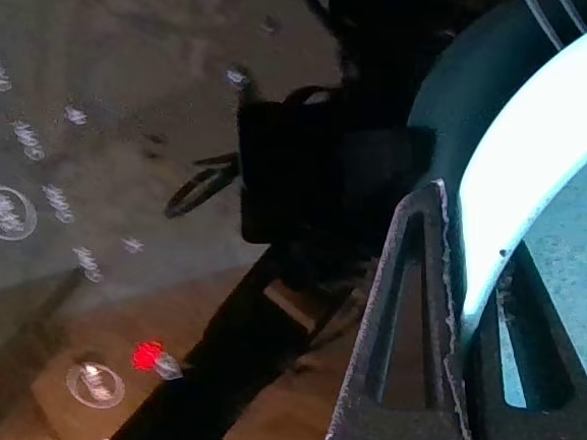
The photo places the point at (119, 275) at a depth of 0.185 metres.
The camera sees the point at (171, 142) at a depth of 0.173 metres.
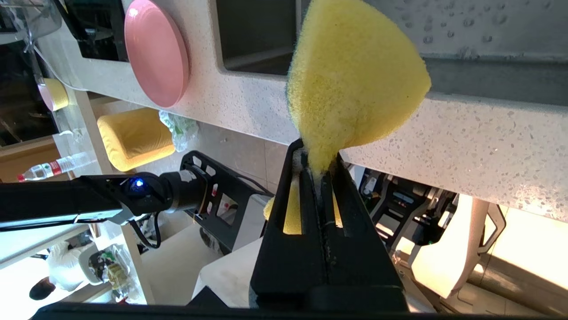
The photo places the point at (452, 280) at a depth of 1.022 metres.
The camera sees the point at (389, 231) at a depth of 0.991 metres.
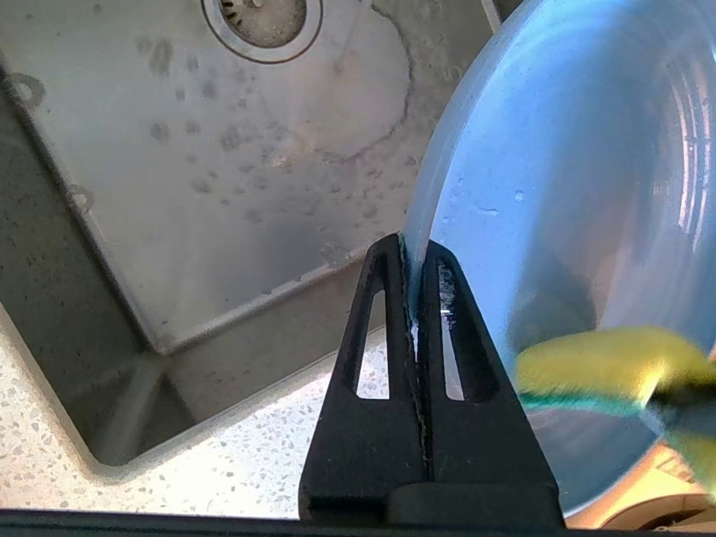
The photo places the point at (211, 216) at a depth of 0.463 metres.
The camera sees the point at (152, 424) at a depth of 0.295 metres.
